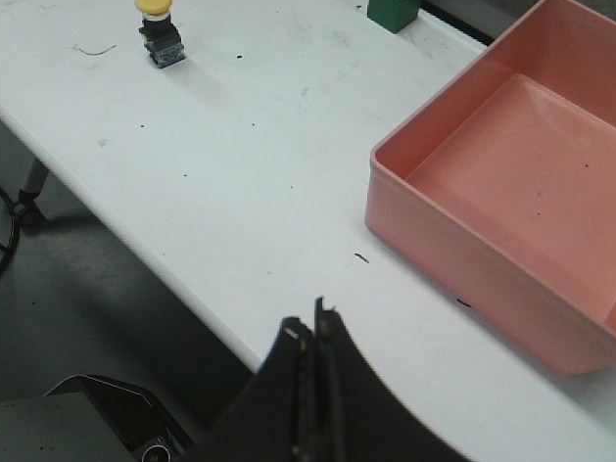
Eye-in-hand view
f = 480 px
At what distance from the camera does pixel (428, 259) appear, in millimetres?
420 millimetres

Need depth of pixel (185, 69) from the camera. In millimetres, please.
551 millimetres

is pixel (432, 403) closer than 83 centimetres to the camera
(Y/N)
Y

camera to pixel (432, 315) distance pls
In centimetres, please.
42.1 centimetres

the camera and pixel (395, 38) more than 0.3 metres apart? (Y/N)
Y

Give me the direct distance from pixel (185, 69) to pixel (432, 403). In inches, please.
17.0 inches

